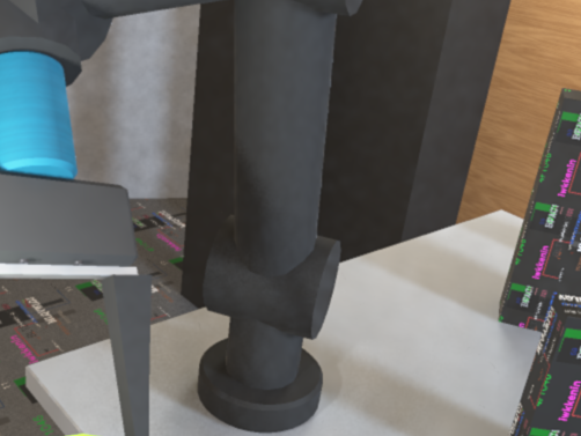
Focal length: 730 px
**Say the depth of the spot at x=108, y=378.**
29.7 inches

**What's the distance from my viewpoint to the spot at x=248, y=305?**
26.5 inches

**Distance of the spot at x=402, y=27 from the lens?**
76.8 inches

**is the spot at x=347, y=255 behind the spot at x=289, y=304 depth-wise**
yes

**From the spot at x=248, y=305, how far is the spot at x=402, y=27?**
56.8 inches

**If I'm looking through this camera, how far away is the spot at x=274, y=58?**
20.8 inches

